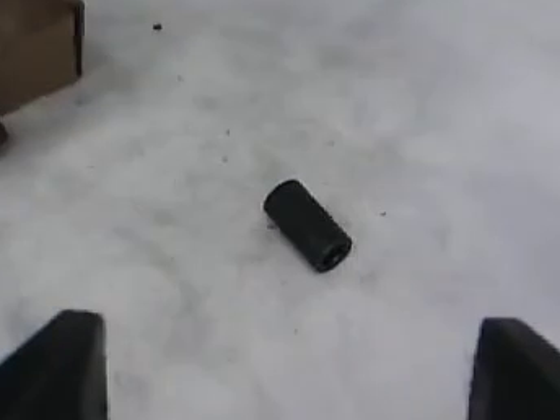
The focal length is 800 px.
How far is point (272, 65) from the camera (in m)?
0.38
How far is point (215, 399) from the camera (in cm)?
26.3
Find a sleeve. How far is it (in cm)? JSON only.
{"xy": [308, 225], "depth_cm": 30.0}
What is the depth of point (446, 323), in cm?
29.3
